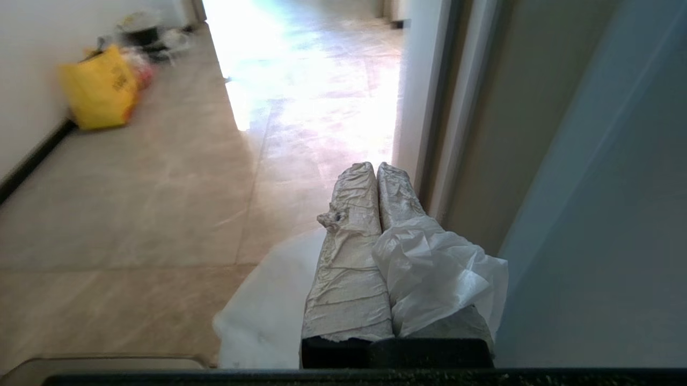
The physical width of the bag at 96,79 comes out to 25.8 centimetres.
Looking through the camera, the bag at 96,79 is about 123.2 centimetres away.
